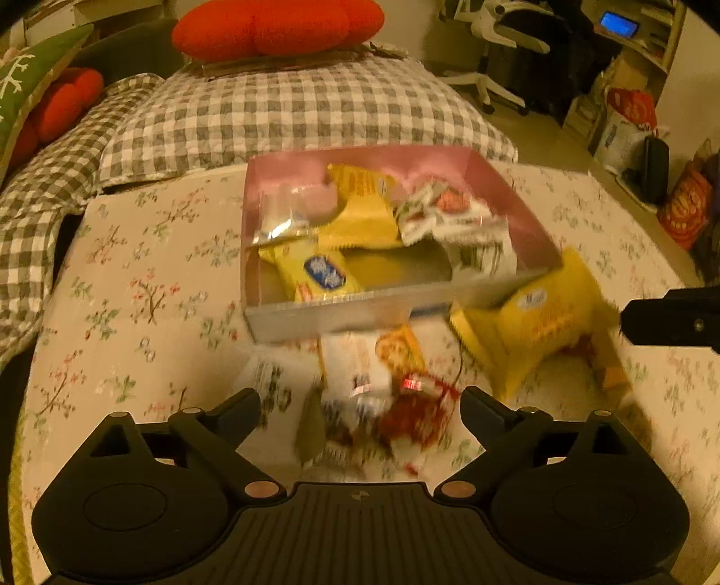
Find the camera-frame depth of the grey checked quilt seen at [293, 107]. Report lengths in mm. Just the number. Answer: 357
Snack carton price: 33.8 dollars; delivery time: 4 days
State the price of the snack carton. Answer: 33.8 dollars
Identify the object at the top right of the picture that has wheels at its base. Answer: It is a white and black office chair.
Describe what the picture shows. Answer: A black gripper faces a table with a floral cloth, where snack packets lie in and around an open box, with checked cushions and a desk chair behind.
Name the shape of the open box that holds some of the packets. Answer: Rectangular
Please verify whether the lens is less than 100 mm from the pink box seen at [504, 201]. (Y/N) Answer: N
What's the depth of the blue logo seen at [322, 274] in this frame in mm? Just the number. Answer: 237
